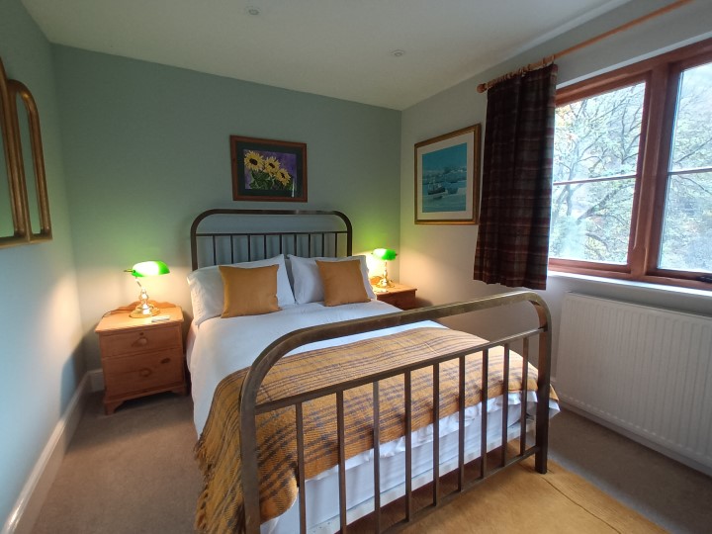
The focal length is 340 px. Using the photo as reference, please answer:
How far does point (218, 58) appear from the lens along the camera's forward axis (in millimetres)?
2426

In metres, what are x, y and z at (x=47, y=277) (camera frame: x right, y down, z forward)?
(-1.73, 0.06, 1.89)

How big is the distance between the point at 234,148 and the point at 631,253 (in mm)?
2890

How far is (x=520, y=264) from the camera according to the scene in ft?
7.43

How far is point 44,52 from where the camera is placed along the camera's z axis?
207cm

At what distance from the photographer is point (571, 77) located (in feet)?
6.81

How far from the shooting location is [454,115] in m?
2.91

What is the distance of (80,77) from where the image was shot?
229 centimetres

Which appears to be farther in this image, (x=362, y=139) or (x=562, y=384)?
(x=362, y=139)

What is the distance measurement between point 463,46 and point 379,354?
2.13m

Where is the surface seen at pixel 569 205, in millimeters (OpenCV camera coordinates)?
(1478, -429, 2334)

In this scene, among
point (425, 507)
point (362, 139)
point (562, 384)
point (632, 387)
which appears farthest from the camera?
point (362, 139)

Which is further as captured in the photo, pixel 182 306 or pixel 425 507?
pixel 182 306

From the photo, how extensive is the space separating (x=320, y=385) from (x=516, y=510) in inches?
41.4

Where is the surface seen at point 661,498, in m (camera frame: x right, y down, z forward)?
(1.38, 1.05, 1.53)

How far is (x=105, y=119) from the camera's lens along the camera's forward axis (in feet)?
7.83

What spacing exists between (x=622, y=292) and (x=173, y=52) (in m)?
3.28

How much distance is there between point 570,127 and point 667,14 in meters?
0.71

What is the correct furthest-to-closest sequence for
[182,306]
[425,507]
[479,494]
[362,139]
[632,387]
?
[362,139], [182,306], [632,387], [479,494], [425,507]

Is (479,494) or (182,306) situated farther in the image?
(182,306)

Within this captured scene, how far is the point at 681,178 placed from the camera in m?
1.78

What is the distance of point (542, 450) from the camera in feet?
5.38

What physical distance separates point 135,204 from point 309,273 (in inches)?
54.8
